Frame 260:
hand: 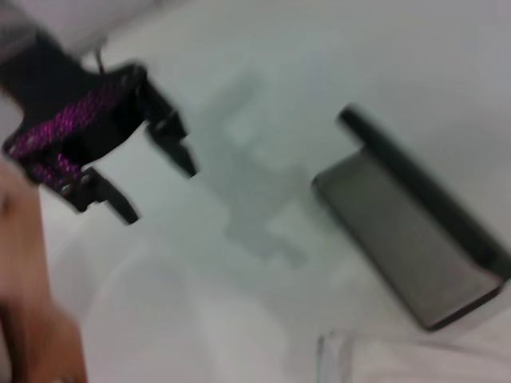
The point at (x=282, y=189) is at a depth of 45.2 cm.
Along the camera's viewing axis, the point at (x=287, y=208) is 43.9 cm out.
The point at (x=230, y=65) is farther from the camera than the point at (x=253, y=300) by 17.2 cm.
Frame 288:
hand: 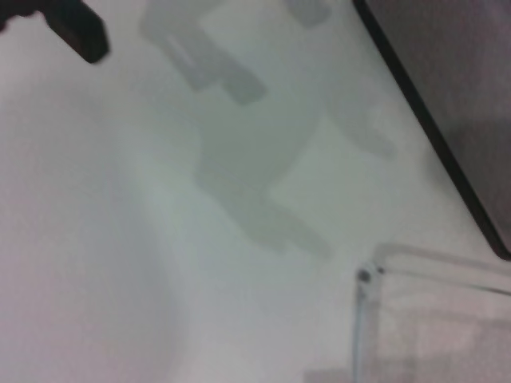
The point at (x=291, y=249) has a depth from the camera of 24.7 cm.
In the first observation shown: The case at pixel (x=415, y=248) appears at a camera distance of 38.2 cm.
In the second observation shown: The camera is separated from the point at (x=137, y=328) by 24.8 cm.
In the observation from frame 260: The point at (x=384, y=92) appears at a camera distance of 47.8 cm.
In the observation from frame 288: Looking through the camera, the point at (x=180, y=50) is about 27.6 cm away.
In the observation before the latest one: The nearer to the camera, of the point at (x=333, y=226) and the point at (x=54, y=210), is the point at (x=333, y=226).
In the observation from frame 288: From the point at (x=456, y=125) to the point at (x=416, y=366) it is 12.0 cm.
